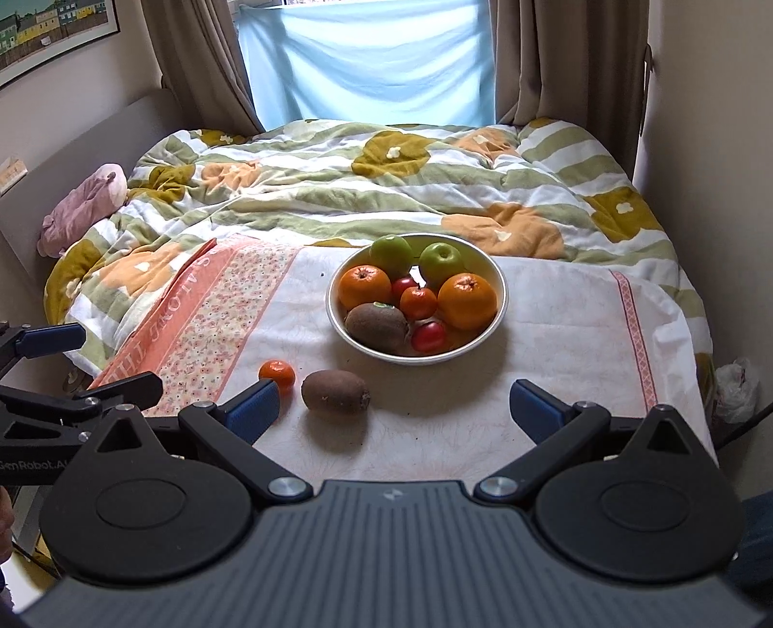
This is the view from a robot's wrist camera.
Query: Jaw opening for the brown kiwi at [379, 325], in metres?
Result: 0.063 m
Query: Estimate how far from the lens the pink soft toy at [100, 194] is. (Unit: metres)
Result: 0.878 m
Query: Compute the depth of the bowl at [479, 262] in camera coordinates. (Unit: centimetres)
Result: 42.9 cm
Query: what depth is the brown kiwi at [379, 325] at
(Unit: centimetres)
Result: 34.8 cm
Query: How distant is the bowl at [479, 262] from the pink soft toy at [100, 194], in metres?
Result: 1.204 m
